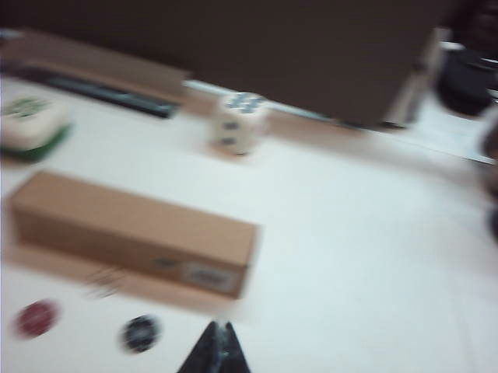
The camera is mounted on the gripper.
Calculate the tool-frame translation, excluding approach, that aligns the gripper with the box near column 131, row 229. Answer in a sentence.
You'd move 5.2in to the left and 6.7in down.
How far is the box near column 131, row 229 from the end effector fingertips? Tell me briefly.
About 13.0in.
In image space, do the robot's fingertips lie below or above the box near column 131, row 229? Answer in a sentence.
In the image, the robot's fingertips are below the box near column 131, row 229.
